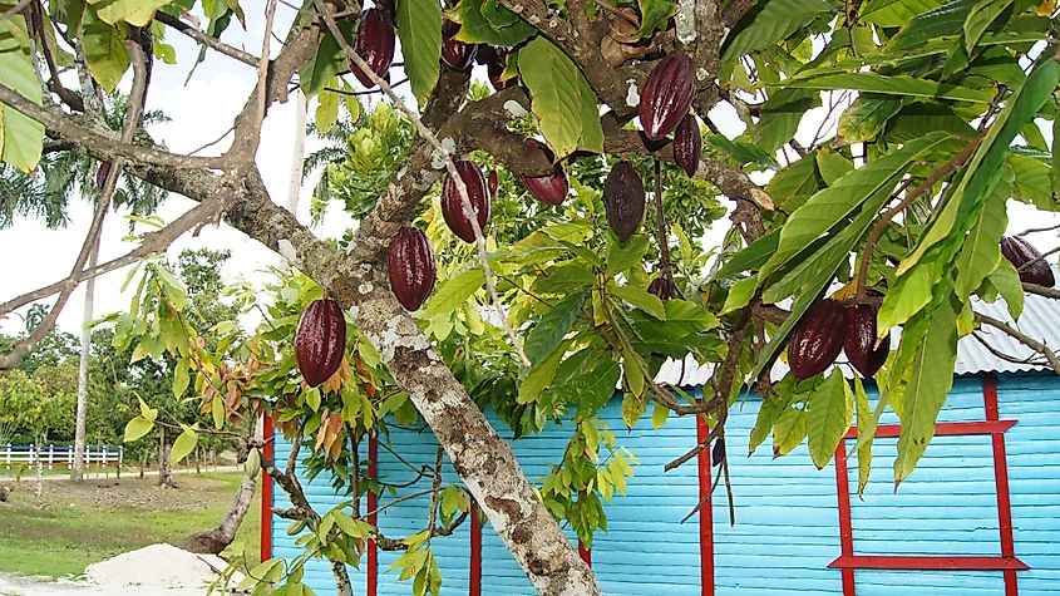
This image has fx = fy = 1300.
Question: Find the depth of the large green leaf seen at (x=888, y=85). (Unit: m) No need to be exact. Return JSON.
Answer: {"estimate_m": 2.2}

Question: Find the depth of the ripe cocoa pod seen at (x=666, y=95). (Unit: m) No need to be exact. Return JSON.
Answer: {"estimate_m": 2.5}

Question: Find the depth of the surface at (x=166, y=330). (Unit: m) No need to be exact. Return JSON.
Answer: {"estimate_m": 3.7}

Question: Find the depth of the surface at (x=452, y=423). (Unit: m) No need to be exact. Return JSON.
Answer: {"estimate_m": 2.8}

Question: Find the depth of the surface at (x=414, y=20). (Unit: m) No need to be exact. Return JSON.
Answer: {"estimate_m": 2.5}

